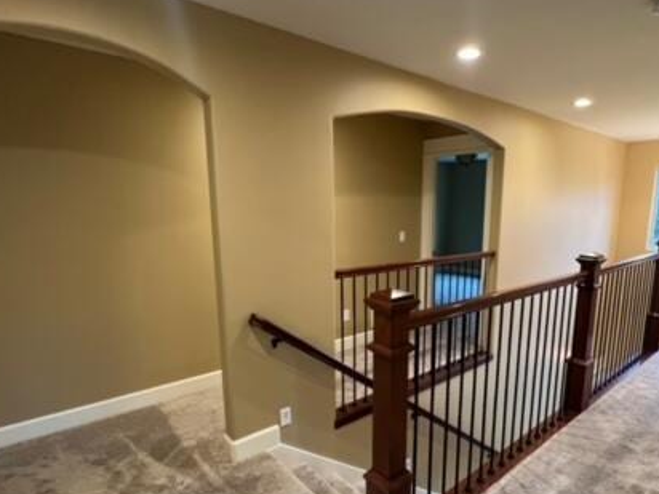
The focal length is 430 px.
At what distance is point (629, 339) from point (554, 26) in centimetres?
281

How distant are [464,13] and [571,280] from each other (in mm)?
1678

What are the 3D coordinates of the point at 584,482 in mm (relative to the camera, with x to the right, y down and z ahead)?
(1382, 1270, 2048)

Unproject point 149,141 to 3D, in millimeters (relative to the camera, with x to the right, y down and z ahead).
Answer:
(-1239, -729, 3378)

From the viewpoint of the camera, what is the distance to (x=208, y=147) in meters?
2.46

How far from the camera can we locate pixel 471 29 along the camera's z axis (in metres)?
2.47

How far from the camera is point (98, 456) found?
2.79 meters

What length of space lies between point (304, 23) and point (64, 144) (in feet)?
5.70

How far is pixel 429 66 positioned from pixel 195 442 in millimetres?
3041

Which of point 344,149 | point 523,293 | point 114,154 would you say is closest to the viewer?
point 523,293

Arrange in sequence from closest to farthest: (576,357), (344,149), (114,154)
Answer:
(576,357)
(114,154)
(344,149)

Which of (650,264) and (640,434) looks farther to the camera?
(650,264)

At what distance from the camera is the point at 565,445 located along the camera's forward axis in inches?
93.6

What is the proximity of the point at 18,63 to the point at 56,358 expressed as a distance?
1.84 meters

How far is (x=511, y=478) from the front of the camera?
2.14 metres

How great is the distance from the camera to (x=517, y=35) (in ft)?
8.24

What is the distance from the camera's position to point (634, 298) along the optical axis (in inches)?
137

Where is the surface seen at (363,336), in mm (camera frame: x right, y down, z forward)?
(413, 1002, 4670)

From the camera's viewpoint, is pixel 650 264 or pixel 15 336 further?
pixel 650 264

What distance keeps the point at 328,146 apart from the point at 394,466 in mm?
1924

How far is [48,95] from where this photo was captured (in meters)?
3.04

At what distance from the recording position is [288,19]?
2.50 m

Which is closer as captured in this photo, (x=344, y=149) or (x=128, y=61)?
(x=128, y=61)
